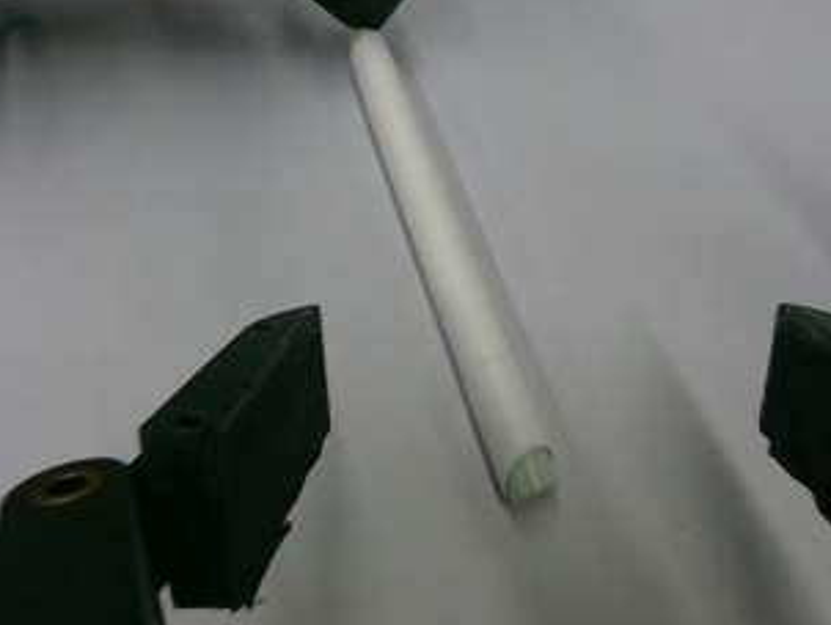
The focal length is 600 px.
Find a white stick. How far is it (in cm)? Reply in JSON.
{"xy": [502, 403], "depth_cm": 12.8}
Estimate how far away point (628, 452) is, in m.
0.126
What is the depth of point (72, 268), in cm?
16.0
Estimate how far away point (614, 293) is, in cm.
14.5
